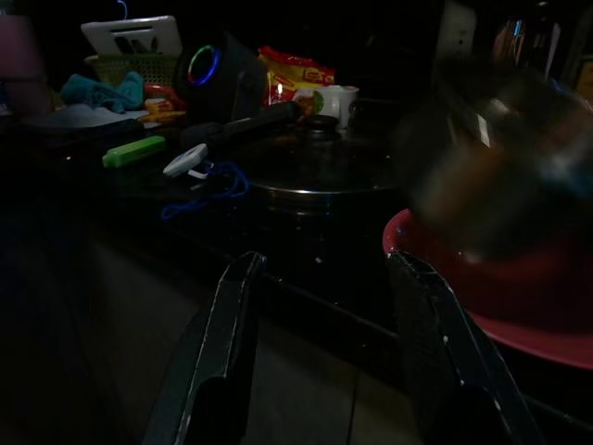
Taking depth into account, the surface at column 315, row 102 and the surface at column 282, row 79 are 9 cm apart.
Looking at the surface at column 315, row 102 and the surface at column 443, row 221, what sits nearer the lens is the surface at column 443, row 221.
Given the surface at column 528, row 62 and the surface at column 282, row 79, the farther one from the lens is the surface at column 282, row 79.
